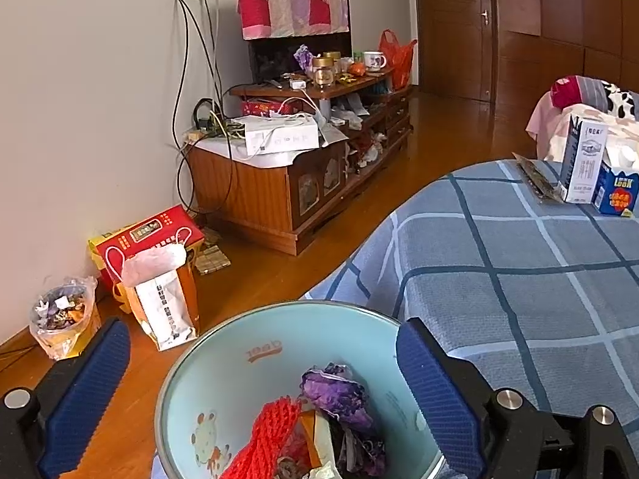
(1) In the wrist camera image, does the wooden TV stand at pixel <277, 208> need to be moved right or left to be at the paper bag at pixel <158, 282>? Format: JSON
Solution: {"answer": "left"}
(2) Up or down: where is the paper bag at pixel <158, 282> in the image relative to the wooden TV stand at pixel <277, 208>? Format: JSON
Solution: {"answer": "down"}
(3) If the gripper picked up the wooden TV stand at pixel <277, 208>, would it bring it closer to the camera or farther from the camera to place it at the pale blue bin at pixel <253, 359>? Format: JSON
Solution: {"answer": "closer"}
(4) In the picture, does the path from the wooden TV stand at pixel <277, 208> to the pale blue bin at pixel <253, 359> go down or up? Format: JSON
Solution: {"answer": "down"}
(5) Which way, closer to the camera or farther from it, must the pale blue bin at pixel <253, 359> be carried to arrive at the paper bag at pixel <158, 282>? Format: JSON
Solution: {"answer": "farther"}
